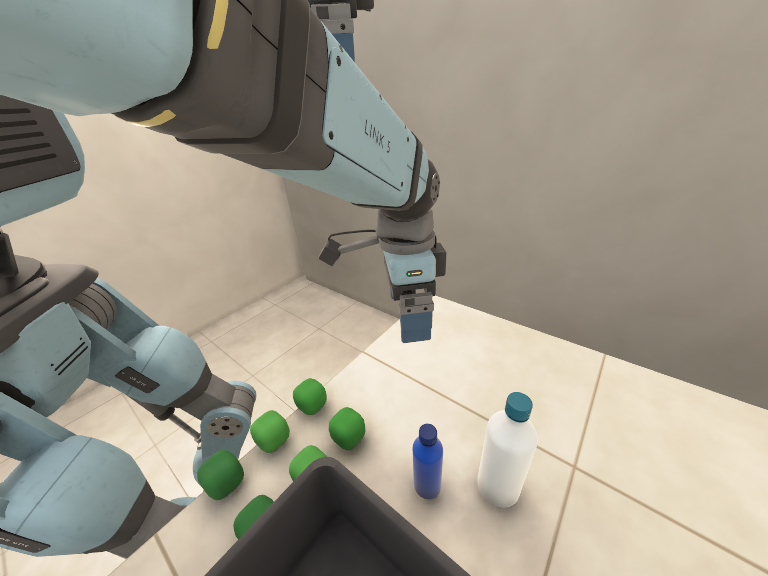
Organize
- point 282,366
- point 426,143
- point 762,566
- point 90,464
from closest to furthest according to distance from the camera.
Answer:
point 762,566, point 90,464, point 426,143, point 282,366

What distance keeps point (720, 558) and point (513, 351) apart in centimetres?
38.9

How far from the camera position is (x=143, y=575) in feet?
1.322

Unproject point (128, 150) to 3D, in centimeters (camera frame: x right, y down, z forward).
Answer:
(-130.2, -70.1, 155.7)

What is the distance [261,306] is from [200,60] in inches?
94.66

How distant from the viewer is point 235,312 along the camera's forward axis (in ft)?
7.478

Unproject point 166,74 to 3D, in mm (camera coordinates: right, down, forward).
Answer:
(-61, -60, 86)

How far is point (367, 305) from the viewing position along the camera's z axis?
2238mm

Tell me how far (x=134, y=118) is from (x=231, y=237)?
2.227 metres

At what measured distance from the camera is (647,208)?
3.286ft

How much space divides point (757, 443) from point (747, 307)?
742mm

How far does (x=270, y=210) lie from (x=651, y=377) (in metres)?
2.282

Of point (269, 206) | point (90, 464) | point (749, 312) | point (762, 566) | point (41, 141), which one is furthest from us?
point (269, 206)

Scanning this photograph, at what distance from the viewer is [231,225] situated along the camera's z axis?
2.074m

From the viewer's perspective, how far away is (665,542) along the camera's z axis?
1.295 ft

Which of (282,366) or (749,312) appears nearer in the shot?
(749,312)

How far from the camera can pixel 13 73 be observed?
0.084 metres

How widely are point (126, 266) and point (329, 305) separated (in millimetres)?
1199

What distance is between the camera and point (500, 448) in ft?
1.221

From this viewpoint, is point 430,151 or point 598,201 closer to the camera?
point 598,201

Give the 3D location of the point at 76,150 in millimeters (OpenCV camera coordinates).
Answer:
(-526, -235, 523)

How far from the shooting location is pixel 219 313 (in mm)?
2188
